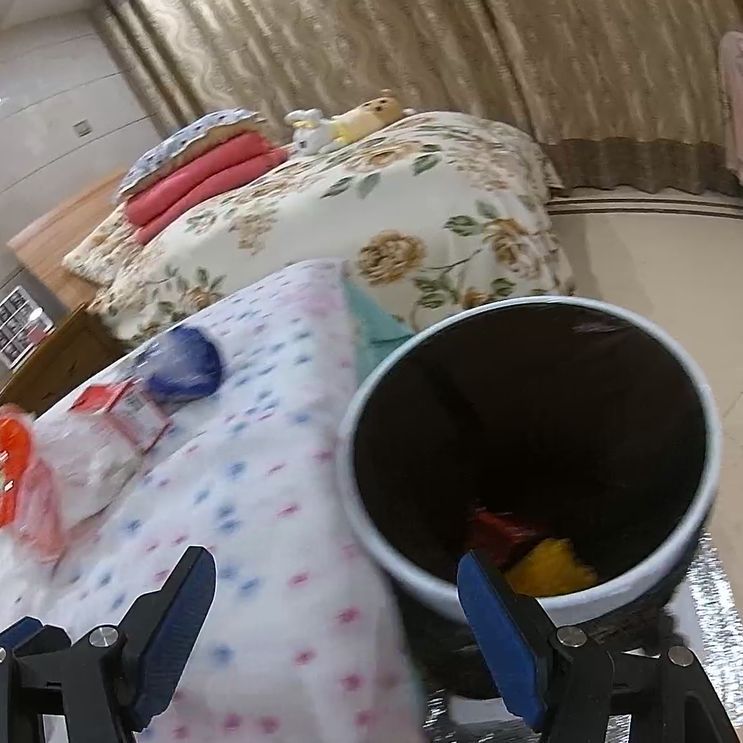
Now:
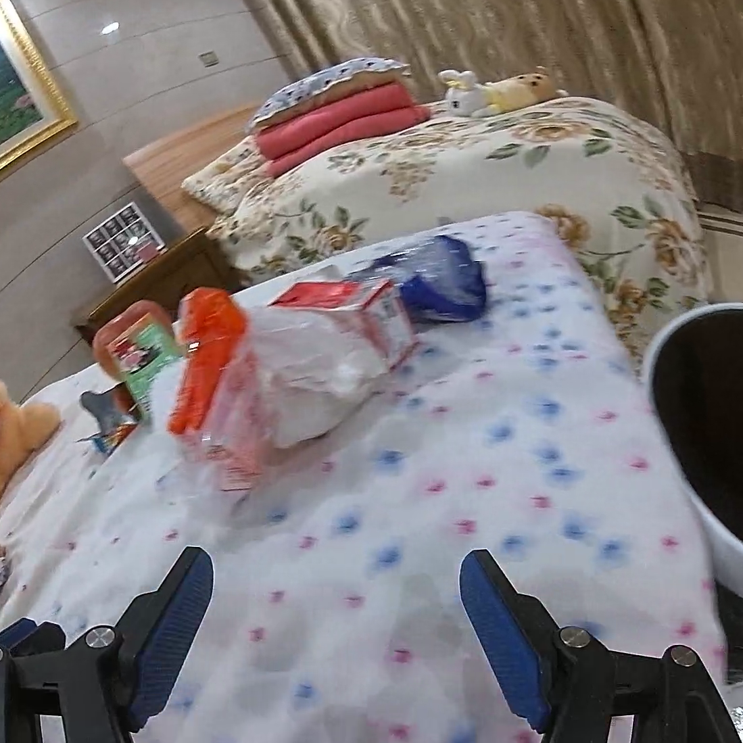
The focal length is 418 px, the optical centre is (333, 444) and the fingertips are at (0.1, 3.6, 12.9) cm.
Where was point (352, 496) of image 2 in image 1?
[110, 558]
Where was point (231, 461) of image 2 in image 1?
[36, 541]
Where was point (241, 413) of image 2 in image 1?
[36, 506]
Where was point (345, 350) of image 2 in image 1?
[99, 447]
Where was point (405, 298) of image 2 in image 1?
[152, 389]
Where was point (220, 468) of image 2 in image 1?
[32, 547]
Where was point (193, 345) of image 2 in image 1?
[3, 461]
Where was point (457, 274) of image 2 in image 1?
[189, 359]
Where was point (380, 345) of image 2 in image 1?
[129, 436]
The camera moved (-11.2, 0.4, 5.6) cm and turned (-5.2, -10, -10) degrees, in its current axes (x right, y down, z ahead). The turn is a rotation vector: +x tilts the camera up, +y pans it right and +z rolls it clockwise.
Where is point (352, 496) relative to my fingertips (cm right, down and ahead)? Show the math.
Same point in image 1: (110, 558)
Lens distortion: too large to triangulate
Depth by eye ≈ 18.8 cm
Right of the camera = (x − centre x) × depth / focal length = (352 − 333) × 18.8 / 418 = 0.9 cm
Down from the camera = (y − centre y) × depth / focal length = (496 − 444) × 18.8 / 418 = 2.3 cm
Offset = (right, down, depth) − fingertips = (0.9, 2.3, 18.8) − (0.1, 3.6, 12.9) = (0.8, -1.3, 5.9) cm
Between the fingers? no
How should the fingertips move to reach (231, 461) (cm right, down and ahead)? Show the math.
Same point in image 1: (36, 541)
Lens distortion: too large to triangulate
Depth by eye ≈ 19.3 cm
Right of the camera = (x − centre x) × depth / focal length = (231 − 333) × 19.3 / 418 = -4.7 cm
Down from the camera = (y − centre y) × depth / focal length = (461 − 444) × 19.3 / 418 = 0.8 cm
Offset = (right, down, depth) − fingertips = (-4.7, 0.8, 19.3) − (0.1, 3.6, 12.9) = (-4.8, -2.8, 6.4) cm
Between the fingers? no
